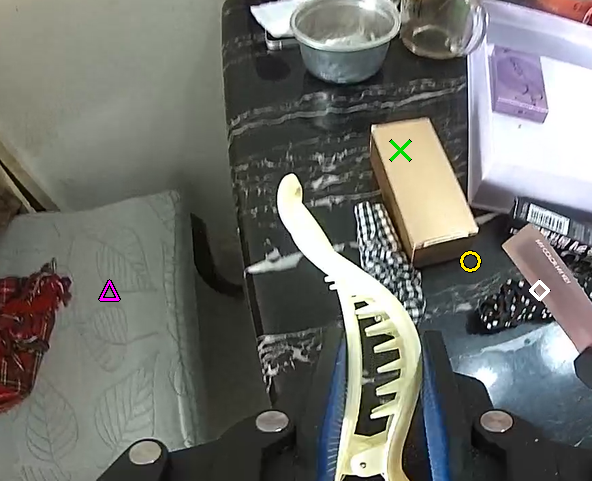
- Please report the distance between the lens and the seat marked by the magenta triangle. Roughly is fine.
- about 607 millimeters
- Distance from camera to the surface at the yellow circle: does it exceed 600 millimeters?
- no
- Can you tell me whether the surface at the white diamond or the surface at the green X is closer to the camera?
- the surface at the white diamond
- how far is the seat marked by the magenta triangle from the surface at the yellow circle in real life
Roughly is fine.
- about 538 millimeters
